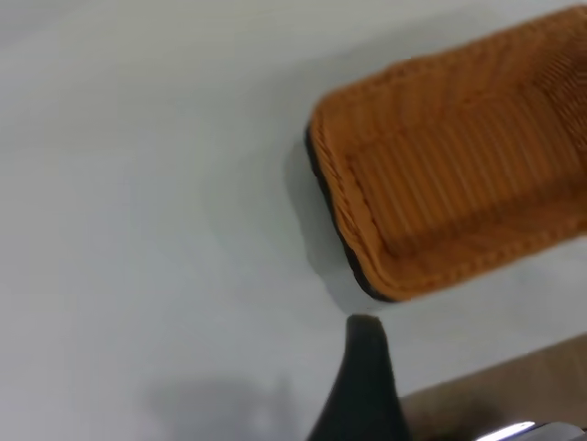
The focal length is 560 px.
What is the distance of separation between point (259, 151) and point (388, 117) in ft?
0.489

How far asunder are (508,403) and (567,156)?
0.865 ft

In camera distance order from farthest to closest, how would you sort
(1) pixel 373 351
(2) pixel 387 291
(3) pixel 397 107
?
(3) pixel 397 107 → (2) pixel 387 291 → (1) pixel 373 351

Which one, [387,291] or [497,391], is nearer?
[387,291]

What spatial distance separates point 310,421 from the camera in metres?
0.567

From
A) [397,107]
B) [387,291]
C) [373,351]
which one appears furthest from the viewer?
[397,107]

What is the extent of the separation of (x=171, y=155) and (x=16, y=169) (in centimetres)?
15.9

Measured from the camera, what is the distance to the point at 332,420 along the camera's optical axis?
0.086 m

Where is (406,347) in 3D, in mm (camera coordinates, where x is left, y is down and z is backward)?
(-113, 127, -594)

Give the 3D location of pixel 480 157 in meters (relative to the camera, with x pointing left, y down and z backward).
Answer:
(-0.185, -0.072, -0.581)

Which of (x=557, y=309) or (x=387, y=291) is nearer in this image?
(x=387, y=291)

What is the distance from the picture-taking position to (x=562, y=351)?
61.1cm

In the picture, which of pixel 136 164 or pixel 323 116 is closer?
pixel 323 116

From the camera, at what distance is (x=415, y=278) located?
47.3cm

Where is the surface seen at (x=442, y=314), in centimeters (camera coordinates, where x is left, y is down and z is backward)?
(-15.3, 9.4, -60.6)

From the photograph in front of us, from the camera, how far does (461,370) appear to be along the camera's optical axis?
1.950 ft

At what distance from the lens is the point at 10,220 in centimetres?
58.2

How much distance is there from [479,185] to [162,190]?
33.1 cm

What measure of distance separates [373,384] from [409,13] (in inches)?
26.20

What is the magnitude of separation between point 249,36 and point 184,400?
40.8 centimetres

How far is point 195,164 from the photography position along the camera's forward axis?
24.21 inches

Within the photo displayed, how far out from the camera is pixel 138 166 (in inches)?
23.94

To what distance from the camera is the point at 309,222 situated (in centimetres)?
61.4
